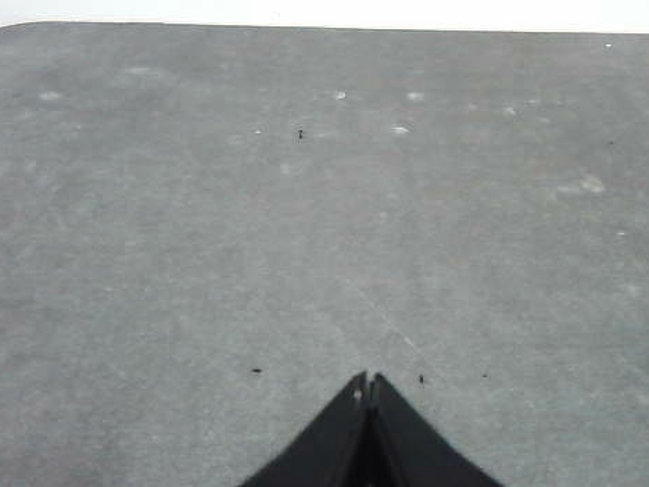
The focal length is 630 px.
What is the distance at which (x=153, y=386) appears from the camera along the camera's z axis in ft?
0.89

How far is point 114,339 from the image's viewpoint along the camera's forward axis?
29.7 cm

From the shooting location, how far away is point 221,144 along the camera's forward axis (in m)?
0.47

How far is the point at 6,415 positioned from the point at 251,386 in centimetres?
9.7

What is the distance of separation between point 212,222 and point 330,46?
34.4cm

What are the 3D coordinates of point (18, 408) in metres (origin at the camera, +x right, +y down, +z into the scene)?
(-0.124, 0.067, 0.264)

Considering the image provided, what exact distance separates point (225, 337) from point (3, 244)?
15.3 cm

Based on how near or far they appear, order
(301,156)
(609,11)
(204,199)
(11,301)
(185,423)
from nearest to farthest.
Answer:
(185,423), (11,301), (204,199), (301,156), (609,11)

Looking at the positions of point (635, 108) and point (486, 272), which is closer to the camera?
point (486, 272)

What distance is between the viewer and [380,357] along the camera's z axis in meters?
0.28

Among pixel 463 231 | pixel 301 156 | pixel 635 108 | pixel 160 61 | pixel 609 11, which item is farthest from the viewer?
pixel 609 11

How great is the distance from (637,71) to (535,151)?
22.5 centimetres

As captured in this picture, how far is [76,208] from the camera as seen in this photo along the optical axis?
39.4 centimetres

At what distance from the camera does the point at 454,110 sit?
20.46 inches

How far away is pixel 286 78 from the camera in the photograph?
1.911 feet

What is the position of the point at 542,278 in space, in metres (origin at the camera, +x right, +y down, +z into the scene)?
(0.116, 0.018, 0.328)

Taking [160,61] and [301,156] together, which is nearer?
[301,156]

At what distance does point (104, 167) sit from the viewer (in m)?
0.44

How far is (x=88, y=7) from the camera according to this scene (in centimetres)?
71.9

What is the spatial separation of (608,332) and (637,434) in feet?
0.20

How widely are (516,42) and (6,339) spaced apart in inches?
22.52

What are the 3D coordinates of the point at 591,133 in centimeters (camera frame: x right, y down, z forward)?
(20.6, -8.5, 47.9)

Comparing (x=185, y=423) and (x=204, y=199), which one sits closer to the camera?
(x=185, y=423)
